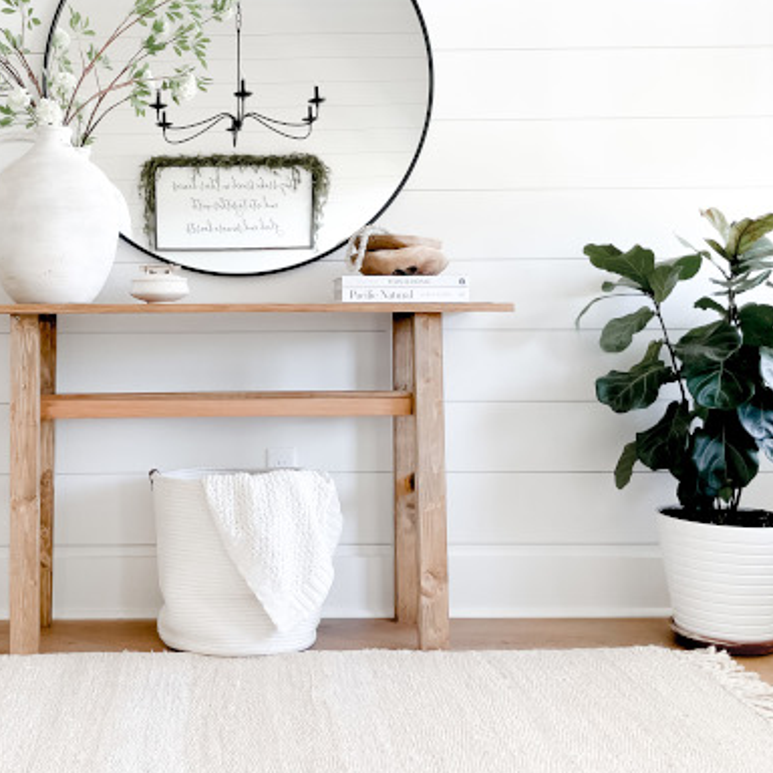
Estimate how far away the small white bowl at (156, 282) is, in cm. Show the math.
Opposite edges: (131, 285), (189, 286)
Real size ≈ 11.7 cm
Size in the image = √((189 − 131)² + (286 − 285)²) = 58 px
Focal length ≈ 980 px
Depth = focal length × real size ÷ size in the image = 980 × 11.7 ÷ 58 = 197.7 cm
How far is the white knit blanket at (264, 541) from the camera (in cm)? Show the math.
Opposite edges: (282, 468), (283, 633)
Real size ≈ 31.2 cm
Size in the image = √((283 − 282)² + (633 − 468)²) = 165 px
Depth = focal length × real size ÷ size in the image = 980 × 31.2 ÷ 165 = 185.3 cm
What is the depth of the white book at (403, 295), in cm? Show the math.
Opposite edges: (337, 294), (470, 294)
Real size ≈ 26.3 cm
Size in the image = 470 − 337 = 133 px
Depth = focal length × real size ÷ size in the image = 980 × 26.3 ÷ 133 = 193.8 cm
